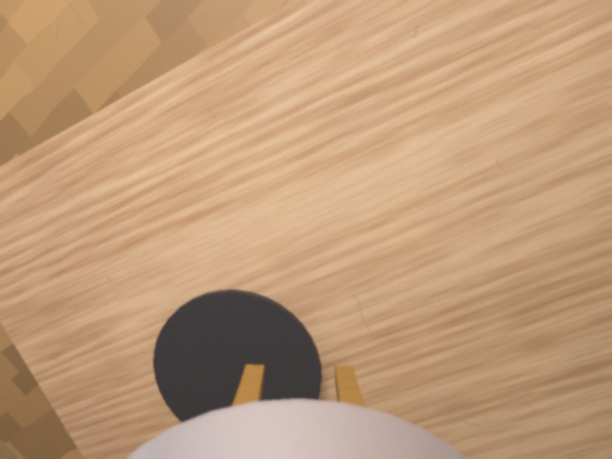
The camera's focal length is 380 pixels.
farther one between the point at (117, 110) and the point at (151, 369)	the point at (151, 369)
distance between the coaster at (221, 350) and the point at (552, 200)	17.0 cm
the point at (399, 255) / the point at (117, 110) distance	14.9 cm
